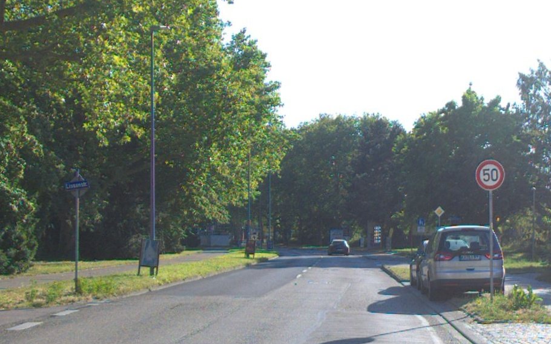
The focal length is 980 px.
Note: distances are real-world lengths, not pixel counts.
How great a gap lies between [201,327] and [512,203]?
63784mm

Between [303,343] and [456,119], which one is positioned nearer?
[303,343]

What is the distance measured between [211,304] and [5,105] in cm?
1864

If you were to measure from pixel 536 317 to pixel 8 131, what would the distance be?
84.8 feet

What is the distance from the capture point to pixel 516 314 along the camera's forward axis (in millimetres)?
17075

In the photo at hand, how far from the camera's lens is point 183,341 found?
45.0 feet

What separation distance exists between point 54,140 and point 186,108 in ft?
30.9

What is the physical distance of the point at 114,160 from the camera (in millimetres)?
59444

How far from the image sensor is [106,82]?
29.9 metres

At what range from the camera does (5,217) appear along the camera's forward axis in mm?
37176

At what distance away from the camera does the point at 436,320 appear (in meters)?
17.3

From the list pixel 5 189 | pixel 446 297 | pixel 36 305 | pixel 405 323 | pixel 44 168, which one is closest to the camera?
pixel 405 323

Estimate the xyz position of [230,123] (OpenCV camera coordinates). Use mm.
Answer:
(-2782, -2902, 62339)

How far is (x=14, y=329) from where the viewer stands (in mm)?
15725

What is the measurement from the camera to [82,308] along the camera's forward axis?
66.8 feet

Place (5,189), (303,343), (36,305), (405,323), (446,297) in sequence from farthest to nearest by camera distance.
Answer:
1. (5,189)
2. (446,297)
3. (36,305)
4. (405,323)
5. (303,343)

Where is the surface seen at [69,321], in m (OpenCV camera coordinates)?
(-3.49, 2.44, 17.05)

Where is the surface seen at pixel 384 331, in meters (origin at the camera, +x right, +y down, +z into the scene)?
(1.69, 2.36, 15.06)

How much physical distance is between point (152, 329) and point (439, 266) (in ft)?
30.4

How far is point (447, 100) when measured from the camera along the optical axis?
78649mm

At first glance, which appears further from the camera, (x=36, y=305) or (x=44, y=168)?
(x=44, y=168)

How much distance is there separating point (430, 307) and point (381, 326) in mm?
5098

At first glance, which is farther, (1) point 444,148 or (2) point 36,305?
(1) point 444,148
